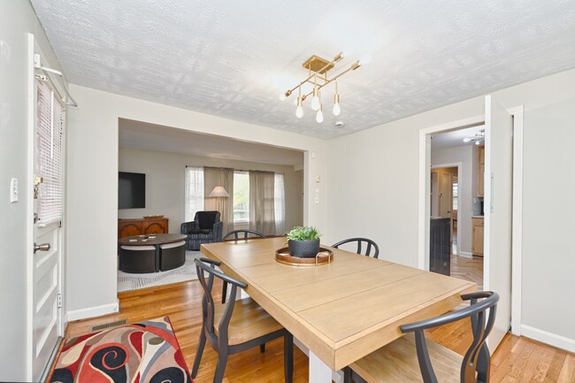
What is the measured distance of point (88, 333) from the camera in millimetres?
2184

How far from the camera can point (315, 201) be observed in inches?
172

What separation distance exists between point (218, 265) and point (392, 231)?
250cm

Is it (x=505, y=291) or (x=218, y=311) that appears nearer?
(x=218, y=311)

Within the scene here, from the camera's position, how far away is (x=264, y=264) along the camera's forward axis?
5.57 ft

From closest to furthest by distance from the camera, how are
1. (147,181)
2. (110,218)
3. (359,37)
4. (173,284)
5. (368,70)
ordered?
(359,37) < (368,70) < (110,218) < (173,284) < (147,181)

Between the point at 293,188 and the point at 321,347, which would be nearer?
the point at 321,347

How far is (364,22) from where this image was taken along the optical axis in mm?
1511

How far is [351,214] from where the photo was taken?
3.99m

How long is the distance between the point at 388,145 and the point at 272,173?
15.9 feet

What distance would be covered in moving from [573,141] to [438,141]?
3.03m

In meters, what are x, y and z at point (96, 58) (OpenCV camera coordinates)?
(-1.53, -1.07, 1.98)

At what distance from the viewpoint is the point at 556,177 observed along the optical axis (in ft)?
7.04

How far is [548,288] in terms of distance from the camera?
2166 millimetres

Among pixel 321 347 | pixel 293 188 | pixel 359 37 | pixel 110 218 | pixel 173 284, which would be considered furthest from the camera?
pixel 293 188

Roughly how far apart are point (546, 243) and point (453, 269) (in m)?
2.46

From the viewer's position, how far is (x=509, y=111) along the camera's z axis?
2379 millimetres

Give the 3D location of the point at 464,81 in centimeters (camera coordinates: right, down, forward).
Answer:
(164, -101, 228)

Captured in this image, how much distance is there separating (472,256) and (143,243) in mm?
6382

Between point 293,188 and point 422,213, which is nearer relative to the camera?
point 422,213

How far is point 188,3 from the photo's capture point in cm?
138

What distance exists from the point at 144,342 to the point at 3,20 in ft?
7.29

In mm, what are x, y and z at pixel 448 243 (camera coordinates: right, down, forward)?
(2418, 782, 3686)
